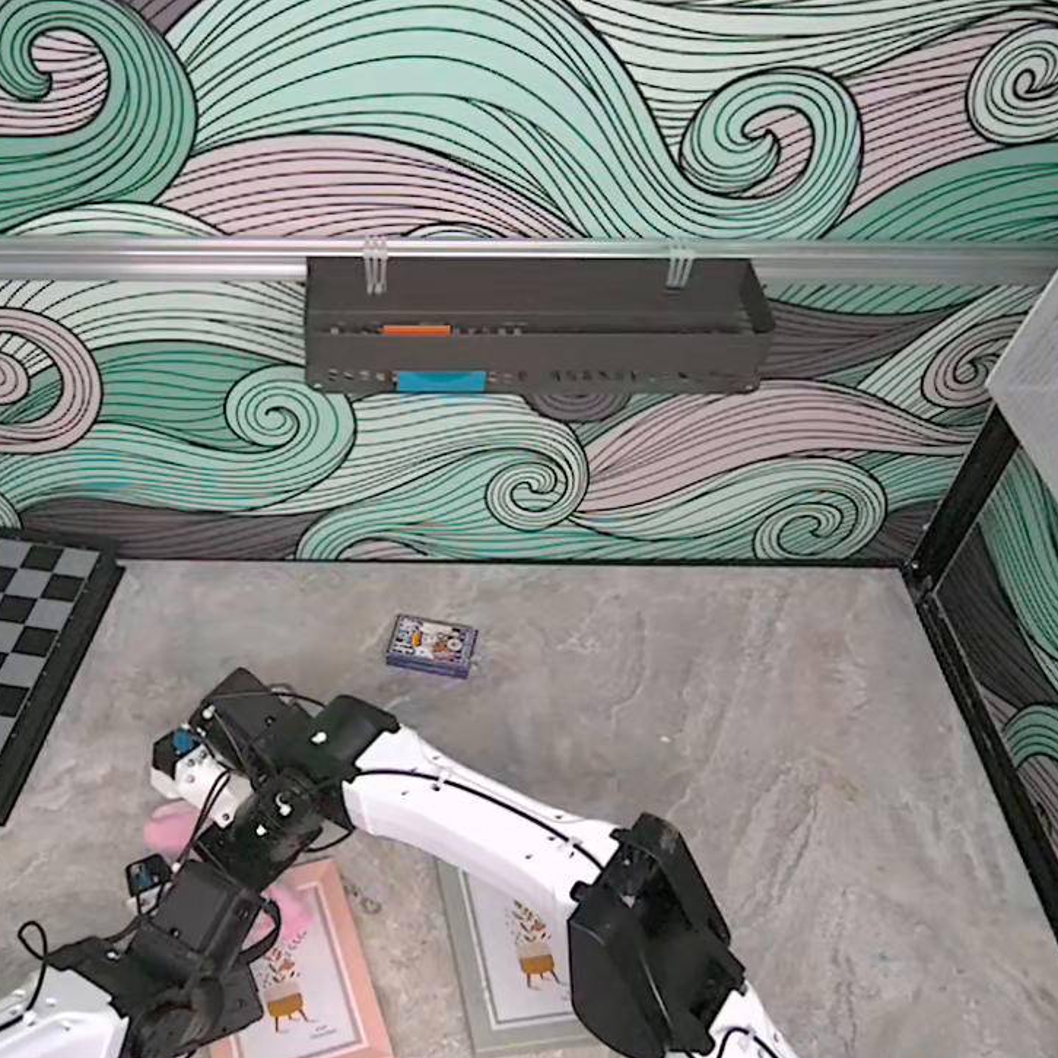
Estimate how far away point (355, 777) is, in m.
0.690
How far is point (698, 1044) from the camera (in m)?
0.628
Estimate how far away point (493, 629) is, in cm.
117.5
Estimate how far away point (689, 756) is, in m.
1.066
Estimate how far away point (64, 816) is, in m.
1.026
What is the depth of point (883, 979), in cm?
92.0
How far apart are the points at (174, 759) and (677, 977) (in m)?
0.428
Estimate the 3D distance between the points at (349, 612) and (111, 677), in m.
0.271
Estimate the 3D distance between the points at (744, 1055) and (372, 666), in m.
0.612
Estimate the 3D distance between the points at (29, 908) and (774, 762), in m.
0.733
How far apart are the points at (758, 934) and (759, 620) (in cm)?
38.8
